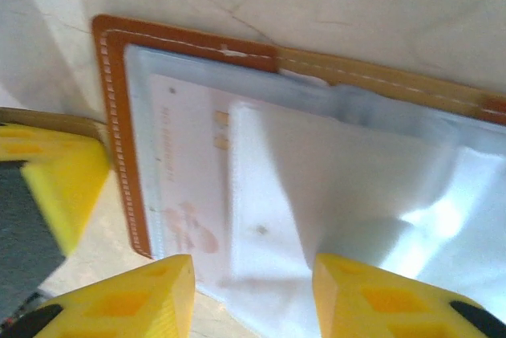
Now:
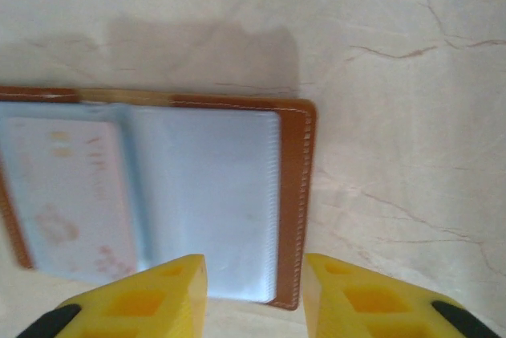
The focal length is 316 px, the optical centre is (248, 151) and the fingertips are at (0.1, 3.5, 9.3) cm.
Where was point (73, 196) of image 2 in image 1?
[220, 203]
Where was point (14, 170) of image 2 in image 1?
[148, 150]
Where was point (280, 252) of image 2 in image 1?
out of view
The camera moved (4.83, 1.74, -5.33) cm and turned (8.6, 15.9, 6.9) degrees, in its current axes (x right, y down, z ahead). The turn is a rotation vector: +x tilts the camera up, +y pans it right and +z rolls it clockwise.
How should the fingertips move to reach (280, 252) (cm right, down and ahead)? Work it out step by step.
Match in image 1: out of view, so can't triangulate
Estimated depth ≈ 14.2 cm
Right of the camera = (x - centre x) · depth / focal length = (280 - 248) · 14.2 / 316 = 1.4 cm
Down from the camera = (y - centre y) · depth / focal length = (252 - 151) · 14.2 / 316 = 4.5 cm
Offset = (right, down, depth) - fingertips = (1.4, 4.5, 14.2) - (0.1, 3.5, 9.3) = (1.3, 1.0, 4.9) cm
Would the fingertips close on that exact spot? no
